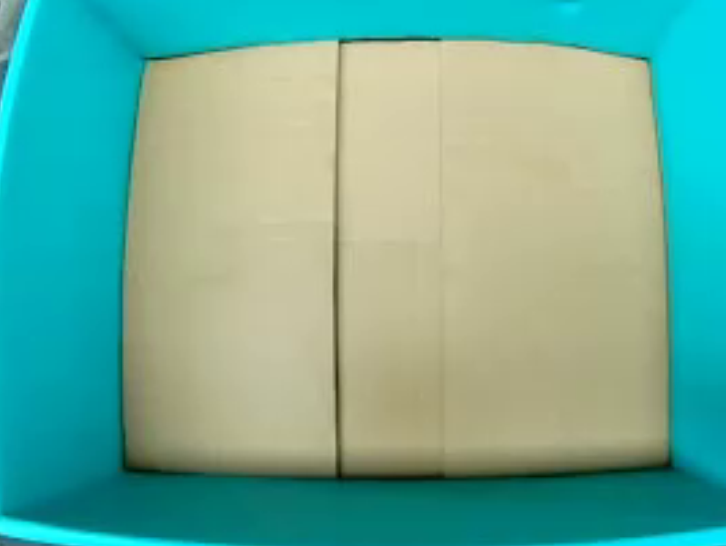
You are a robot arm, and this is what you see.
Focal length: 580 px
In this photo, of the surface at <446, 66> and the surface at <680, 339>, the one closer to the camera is the surface at <680, 339>.
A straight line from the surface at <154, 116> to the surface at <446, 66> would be 20.2 cm long.
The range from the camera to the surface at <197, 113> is 37.5 cm.
